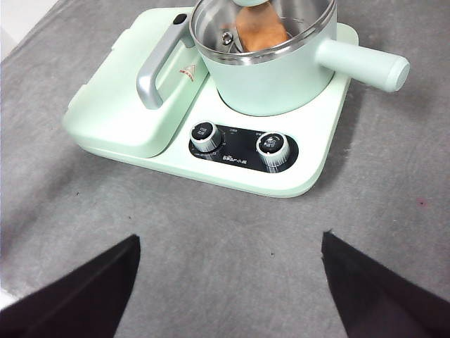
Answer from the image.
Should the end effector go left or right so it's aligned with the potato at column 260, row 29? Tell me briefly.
That's right.
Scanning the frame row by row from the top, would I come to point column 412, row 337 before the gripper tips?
No.
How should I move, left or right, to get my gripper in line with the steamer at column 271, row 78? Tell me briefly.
Right.
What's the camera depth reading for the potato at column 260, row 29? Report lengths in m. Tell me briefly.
About 0.330 m from the camera.
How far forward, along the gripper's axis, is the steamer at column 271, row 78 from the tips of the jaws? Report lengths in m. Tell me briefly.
Approx. 0.231 m.
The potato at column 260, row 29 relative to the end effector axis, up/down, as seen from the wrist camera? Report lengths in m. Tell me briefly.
Approximately 0.086 m up.
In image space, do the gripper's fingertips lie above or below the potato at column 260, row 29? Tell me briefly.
The gripper's fingertips appear below the potato at column 260, row 29 in the photo.
